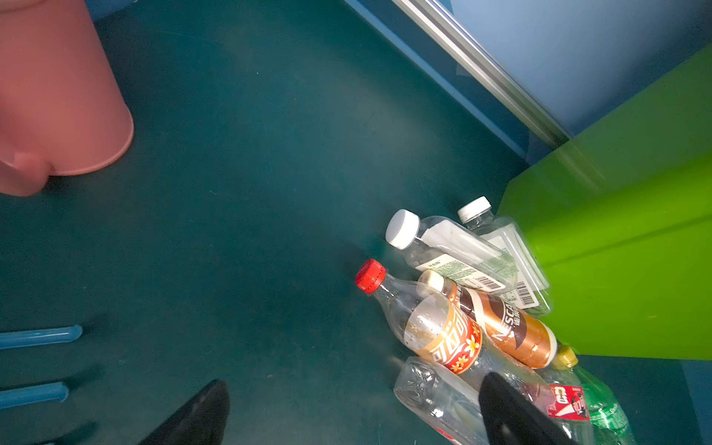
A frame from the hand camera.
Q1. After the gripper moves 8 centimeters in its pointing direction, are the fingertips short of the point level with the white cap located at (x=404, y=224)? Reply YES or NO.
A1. YES.

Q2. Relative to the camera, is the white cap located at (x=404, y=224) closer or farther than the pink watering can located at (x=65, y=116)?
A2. Farther.

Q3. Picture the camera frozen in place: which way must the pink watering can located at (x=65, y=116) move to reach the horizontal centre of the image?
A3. Right.

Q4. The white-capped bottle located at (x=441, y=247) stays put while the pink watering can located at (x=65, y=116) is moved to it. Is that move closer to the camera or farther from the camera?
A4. Farther.

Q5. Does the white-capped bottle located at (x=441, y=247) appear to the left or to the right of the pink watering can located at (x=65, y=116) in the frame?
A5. Right.

